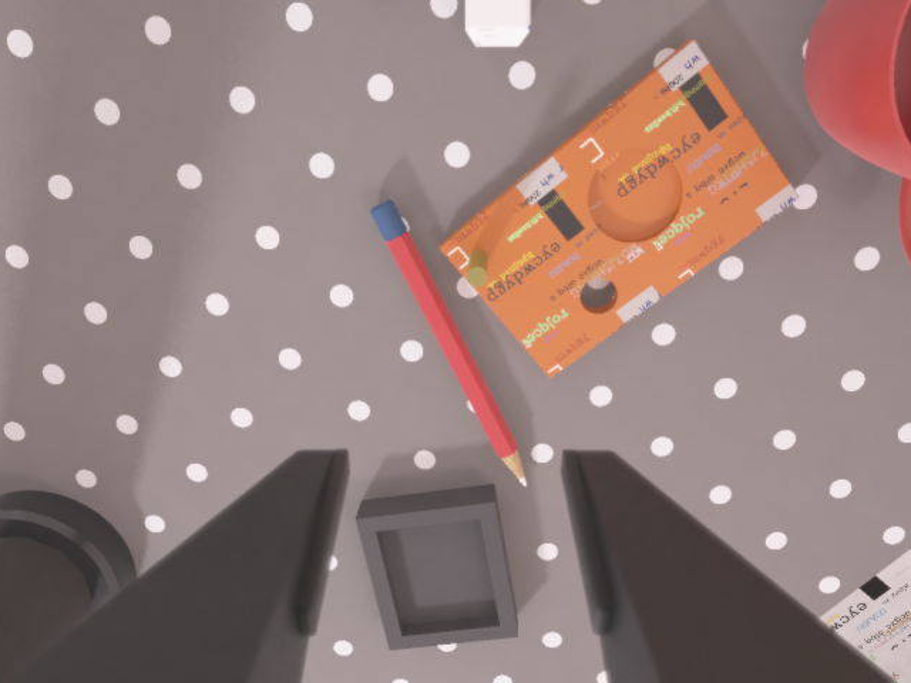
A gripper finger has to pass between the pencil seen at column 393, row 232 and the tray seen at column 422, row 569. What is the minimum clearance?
13 millimetres

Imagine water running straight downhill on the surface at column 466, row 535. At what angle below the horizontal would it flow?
0 degrees

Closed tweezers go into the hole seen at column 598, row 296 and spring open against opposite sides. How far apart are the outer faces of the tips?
16 millimetres

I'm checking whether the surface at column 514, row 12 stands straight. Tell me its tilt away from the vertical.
90 degrees

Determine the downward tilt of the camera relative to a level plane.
69 degrees

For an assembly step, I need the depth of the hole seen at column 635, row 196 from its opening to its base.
4 millimetres

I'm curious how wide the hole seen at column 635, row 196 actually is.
38 millimetres

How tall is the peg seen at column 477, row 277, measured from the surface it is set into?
29 millimetres

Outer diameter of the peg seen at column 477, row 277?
8 millimetres

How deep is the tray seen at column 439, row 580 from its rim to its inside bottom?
8 millimetres

